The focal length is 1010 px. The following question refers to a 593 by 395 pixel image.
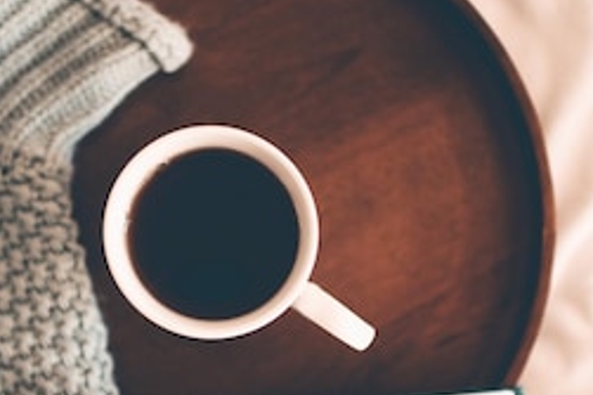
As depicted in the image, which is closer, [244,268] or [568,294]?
[244,268]

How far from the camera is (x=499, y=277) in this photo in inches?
25.2

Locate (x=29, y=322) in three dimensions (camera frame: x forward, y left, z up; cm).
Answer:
(60, 16, -8)

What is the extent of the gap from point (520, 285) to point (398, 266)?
78 millimetres

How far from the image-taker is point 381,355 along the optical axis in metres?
0.63

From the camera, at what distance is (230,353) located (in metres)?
0.62

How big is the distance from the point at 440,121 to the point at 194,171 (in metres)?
0.16

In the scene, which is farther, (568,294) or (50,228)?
(568,294)

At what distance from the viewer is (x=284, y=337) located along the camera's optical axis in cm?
63

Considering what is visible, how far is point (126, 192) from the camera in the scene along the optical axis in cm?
58

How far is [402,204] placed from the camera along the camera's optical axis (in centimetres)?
64

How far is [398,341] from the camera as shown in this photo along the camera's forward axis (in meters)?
0.63

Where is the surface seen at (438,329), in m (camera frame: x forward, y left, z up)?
(0.63, -0.09, -0.08)

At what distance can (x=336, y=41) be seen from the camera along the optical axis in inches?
25.7

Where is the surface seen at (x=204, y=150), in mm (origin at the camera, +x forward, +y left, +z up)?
(588, 54, 27)

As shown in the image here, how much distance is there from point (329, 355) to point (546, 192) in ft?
0.56

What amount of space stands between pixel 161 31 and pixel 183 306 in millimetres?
169

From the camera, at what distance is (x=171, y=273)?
0.59 m

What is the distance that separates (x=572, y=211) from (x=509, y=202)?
0.38ft

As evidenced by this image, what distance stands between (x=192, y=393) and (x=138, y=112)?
180 millimetres
